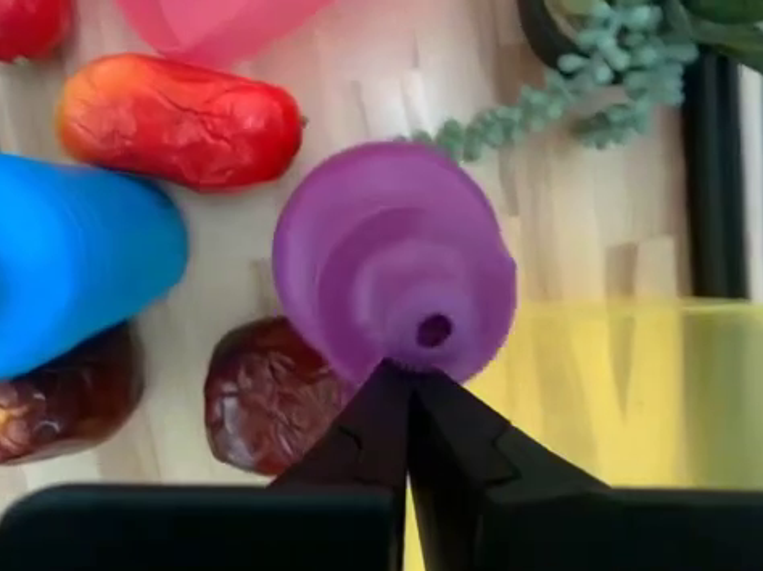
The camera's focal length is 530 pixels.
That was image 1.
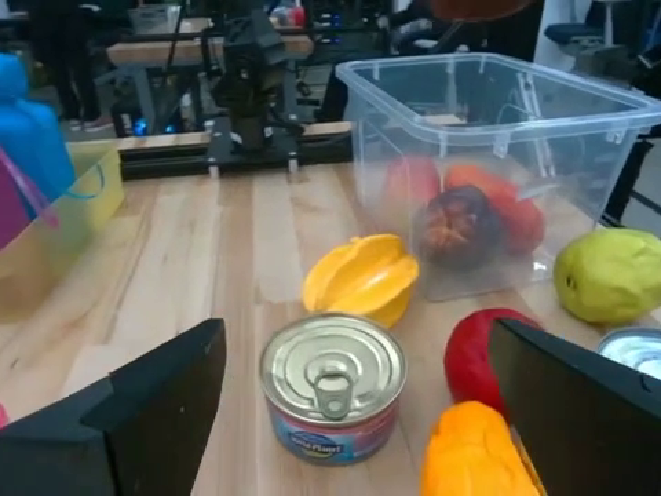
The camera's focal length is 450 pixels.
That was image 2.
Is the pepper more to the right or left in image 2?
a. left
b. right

b. right

